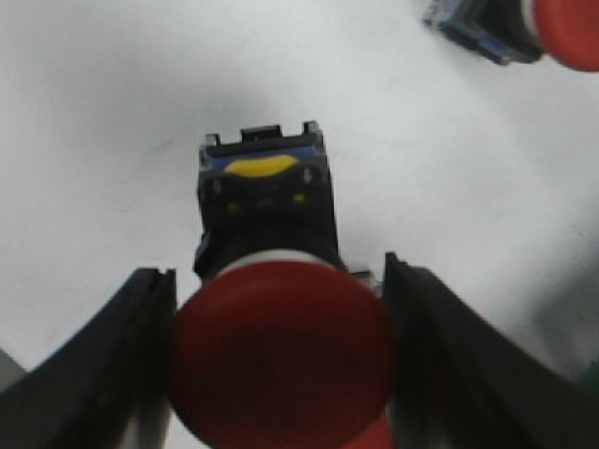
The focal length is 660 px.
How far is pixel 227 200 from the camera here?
143mm

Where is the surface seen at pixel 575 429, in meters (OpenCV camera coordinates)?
(0.028, 0.021, 0.071)

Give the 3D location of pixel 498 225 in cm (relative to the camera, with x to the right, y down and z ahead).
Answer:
(7.8, 0.0, 26.4)

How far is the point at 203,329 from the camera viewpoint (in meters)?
0.106

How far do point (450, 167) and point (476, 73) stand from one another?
0.036 metres

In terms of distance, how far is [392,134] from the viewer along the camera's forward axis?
24.5 cm

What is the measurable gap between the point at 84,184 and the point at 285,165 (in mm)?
114

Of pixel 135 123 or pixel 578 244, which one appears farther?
pixel 578 244

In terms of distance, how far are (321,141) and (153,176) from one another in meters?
0.100

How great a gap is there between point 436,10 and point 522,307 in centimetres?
12.7

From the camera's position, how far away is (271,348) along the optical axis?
0.106m

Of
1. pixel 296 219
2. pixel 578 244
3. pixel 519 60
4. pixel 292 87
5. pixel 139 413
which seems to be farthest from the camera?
pixel 578 244

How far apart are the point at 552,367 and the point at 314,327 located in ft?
0.698

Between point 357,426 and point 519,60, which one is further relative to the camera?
point 519,60

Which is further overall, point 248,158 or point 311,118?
point 311,118

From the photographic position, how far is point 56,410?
7.4 cm

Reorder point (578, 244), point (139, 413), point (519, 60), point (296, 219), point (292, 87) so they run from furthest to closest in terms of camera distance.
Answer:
point (578, 244)
point (292, 87)
point (519, 60)
point (296, 219)
point (139, 413)

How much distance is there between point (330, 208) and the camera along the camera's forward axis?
0.147 meters

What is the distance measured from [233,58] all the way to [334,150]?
0.050 meters

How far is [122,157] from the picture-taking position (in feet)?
0.756

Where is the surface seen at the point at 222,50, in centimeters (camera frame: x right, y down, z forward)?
(-2.7, -6.0, 22.5)

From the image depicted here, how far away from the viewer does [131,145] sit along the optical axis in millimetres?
230

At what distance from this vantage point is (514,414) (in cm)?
7.4
